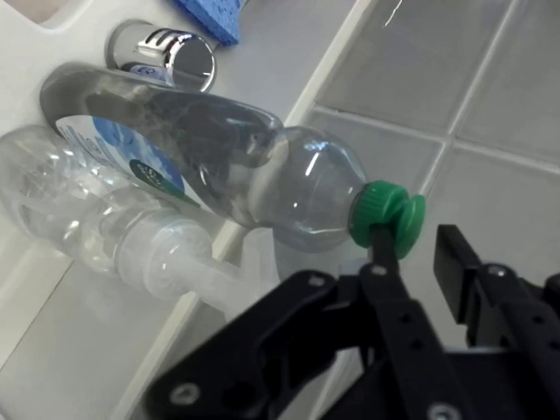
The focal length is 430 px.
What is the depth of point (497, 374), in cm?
8.8
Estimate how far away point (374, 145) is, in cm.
26.8
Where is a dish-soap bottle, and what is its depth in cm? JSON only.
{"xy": [210, 148], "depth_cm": 17.9}
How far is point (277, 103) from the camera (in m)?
0.295
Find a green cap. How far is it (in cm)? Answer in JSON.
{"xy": [374, 206], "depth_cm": 16.3}
